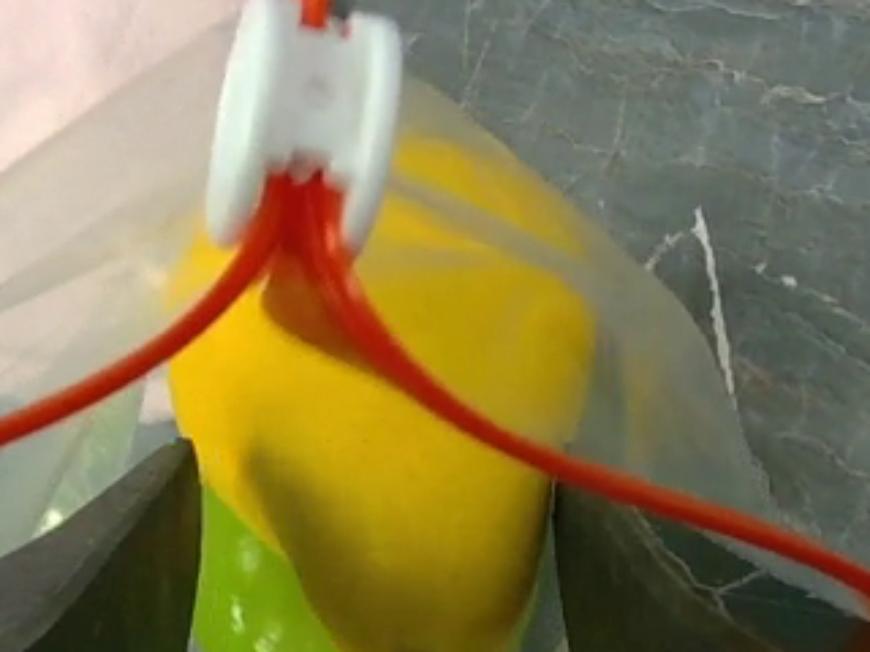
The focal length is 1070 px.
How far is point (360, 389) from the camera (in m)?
0.15
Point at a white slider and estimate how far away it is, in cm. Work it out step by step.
Location: (308, 96)
Endpoints: (220, 114), (395, 139)
Size in the image = sqrt((395 - 220)^2 + (139 - 114)^2) = 177 px
Physical size: about 1.9 cm
Distance from the camera = focal length * physical size / size in the image = 1070 * 1.9 / 177 = 11.5 cm
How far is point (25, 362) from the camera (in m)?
0.35
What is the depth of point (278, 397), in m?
0.15
